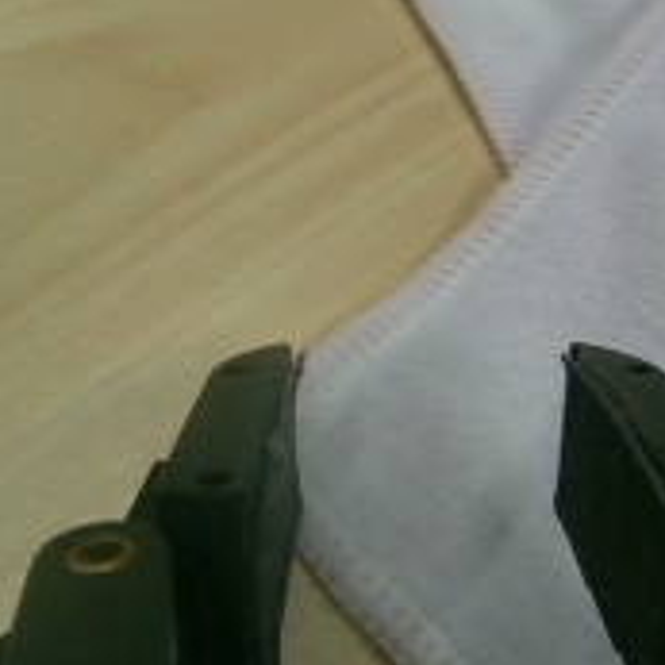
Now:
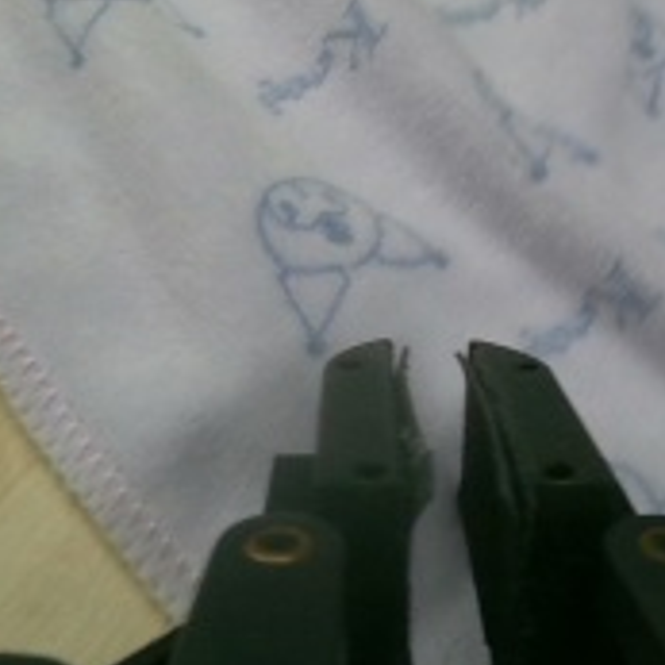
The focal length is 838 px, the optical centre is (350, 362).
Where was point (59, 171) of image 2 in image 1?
[539, 38]
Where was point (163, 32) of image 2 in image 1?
out of view
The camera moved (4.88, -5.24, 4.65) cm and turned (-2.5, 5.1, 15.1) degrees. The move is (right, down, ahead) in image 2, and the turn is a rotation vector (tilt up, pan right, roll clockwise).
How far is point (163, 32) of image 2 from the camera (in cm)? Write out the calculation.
In image 1: out of view, so can't triangulate
Depth by eye ≈ 13.7 cm
